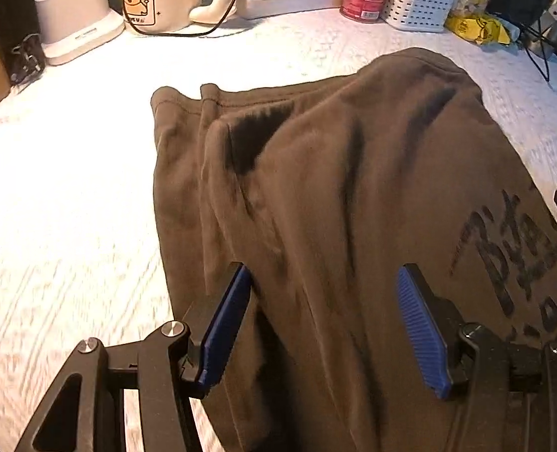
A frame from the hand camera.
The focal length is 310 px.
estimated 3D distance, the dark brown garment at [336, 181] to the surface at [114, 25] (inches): 12.2
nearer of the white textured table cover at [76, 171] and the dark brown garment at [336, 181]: dark brown garment
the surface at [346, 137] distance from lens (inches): 6.5
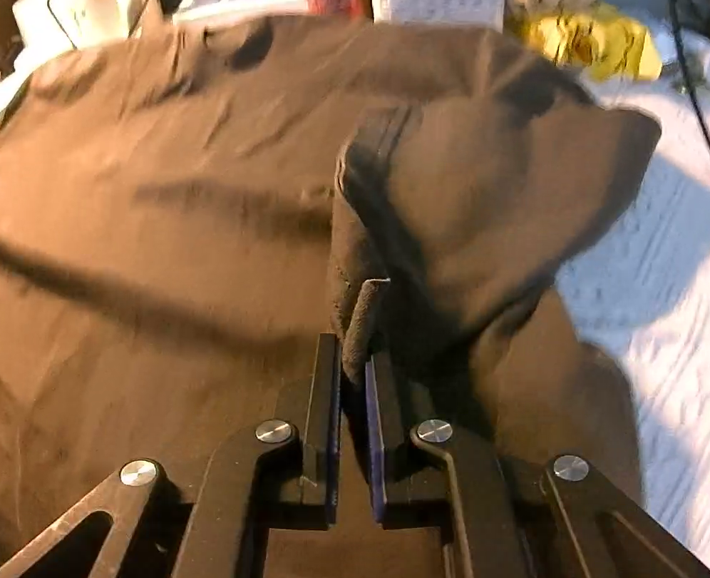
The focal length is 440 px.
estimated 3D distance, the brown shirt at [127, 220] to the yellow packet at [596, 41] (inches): 11.9
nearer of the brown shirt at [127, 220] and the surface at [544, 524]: surface at [544, 524]
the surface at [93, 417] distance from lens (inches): 6.0
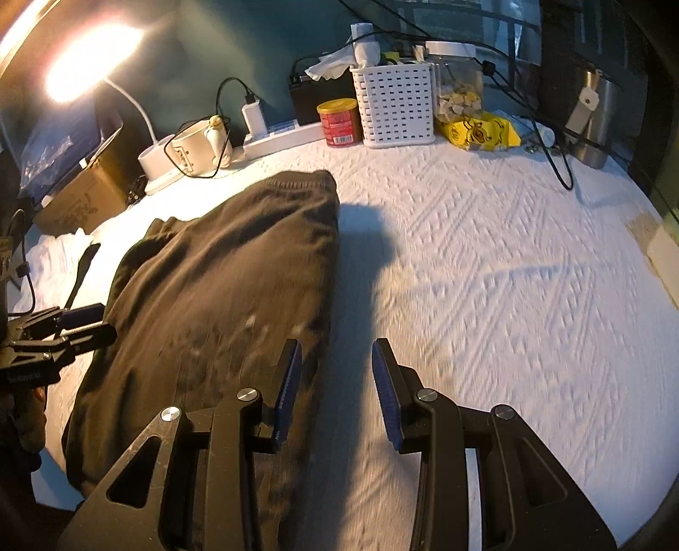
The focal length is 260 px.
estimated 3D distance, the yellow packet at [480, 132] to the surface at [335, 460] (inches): 14.0
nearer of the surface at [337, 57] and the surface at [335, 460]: surface at [335, 460]
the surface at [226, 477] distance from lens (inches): 1.7
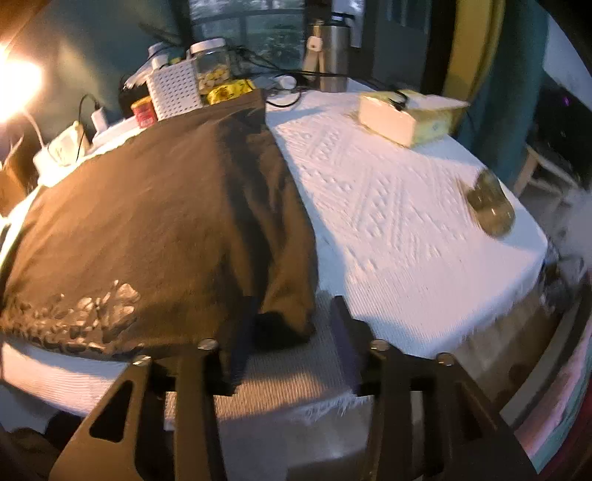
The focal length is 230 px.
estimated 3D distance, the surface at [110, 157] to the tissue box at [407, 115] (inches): 17.1
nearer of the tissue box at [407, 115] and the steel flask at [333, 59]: tissue box
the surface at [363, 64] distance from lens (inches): 60.6
